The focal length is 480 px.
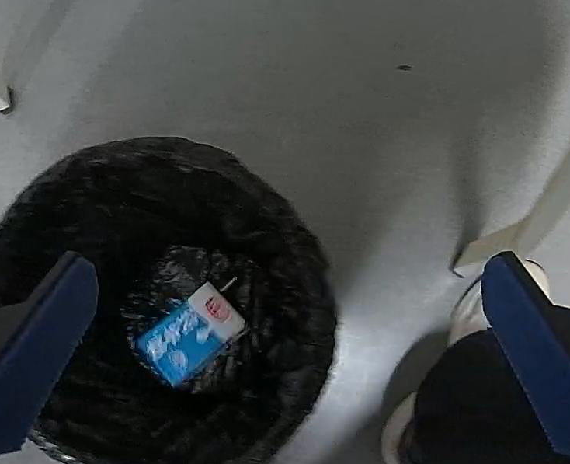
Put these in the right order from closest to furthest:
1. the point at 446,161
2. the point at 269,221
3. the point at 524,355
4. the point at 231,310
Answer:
the point at 524,355 < the point at 269,221 < the point at 231,310 < the point at 446,161

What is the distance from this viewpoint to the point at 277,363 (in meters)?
0.367

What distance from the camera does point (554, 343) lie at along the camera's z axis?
81mm

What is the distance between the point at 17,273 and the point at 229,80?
0.393m

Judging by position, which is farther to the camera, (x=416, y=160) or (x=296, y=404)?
(x=416, y=160)

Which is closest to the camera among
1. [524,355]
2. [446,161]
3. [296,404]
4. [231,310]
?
[524,355]

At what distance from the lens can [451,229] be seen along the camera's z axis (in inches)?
22.75

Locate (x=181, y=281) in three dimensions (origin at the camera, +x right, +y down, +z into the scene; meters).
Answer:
(-0.116, 0.059, 0.532)

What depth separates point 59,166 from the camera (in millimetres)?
325

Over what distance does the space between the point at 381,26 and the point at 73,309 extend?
0.633 metres

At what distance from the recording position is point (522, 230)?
1.171ft

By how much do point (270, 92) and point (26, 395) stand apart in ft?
1.875

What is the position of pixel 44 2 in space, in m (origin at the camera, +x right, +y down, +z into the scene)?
(-0.397, -0.350, 0.638)

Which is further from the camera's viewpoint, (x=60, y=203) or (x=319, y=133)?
(x=319, y=133)

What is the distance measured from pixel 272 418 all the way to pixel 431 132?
0.435 metres

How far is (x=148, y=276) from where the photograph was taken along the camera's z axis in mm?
531

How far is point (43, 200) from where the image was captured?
0.329 m

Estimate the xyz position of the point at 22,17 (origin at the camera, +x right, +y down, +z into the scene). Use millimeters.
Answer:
(-433, -324, 634)

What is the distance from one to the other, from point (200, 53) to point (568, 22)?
0.595 meters

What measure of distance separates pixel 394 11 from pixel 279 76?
203mm

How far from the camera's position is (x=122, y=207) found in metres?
0.406

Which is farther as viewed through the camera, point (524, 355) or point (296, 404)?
point (296, 404)

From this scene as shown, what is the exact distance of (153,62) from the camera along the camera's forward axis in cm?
61.8
